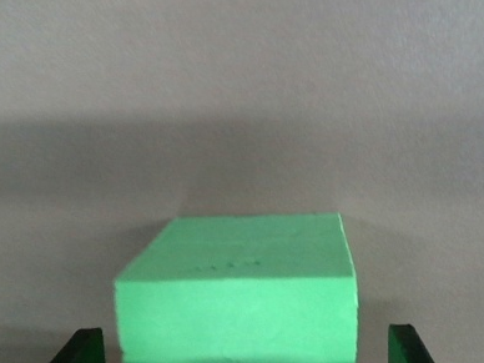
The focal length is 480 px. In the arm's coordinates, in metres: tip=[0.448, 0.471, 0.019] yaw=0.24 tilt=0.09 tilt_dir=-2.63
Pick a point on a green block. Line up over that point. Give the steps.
Green block: at (236, 344)
Going straight down, the gripper lands at: (246, 334)
Gap right in the picture ≈ 0.004 m
Gap up in the picture ≈ 0.020 m (measured parallel to the ground, though from here the point appears below the landing spot)
Picture right, in the arm's axes = (cos(yaw), sin(yaw)) = (cos(0.24), sin(0.24)) = (0.971, 0.238)
Picture up, in the arm's axes = (-sin(yaw), cos(yaw)) = (-0.238, 0.971)
Move = gap right · picture right + gap up · picture up = 0.004 · (0.971, 0.238) + 0.020 · (-0.238, 0.971) = (-0.001, 0.020) m
Goal = tip + move = (0.448, 0.471) + (-0.001, 0.020) = (0.447, 0.491) m
Length of the move = √((-0.001)² + 0.020²) = 0.02002 m
Already lined up (within 0.02 m)? 0.02002 ≥ 0.02, so no
